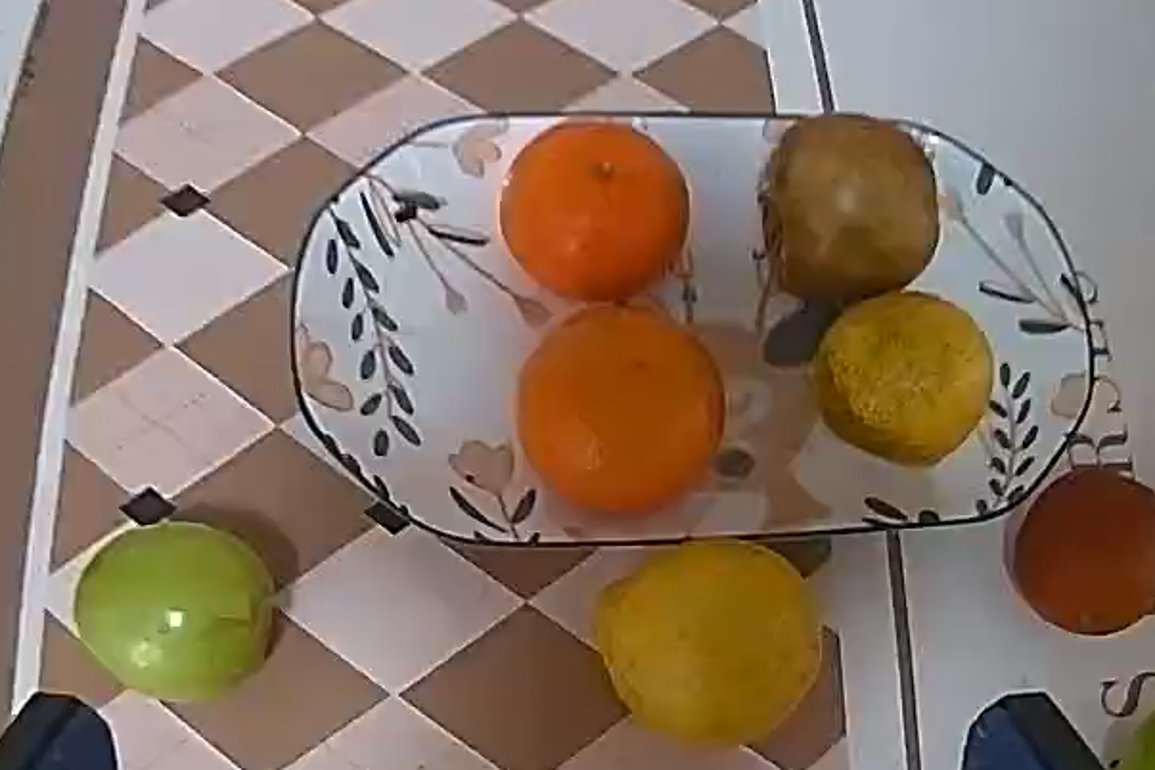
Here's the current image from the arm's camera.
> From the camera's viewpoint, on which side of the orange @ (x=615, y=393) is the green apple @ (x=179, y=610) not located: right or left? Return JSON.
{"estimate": "right"}
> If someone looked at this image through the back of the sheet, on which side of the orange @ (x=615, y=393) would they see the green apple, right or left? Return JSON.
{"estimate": "right"}
